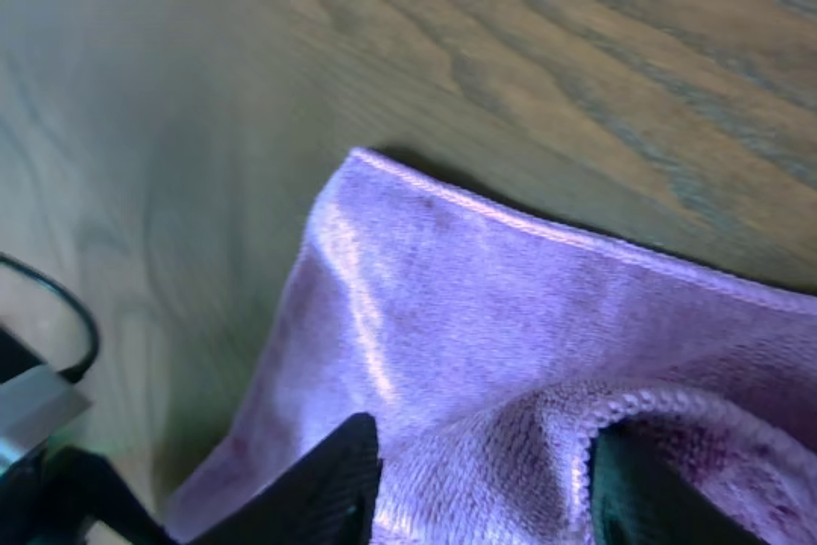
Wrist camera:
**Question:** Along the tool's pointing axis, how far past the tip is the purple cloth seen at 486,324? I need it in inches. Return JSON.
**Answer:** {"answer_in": 2.5}

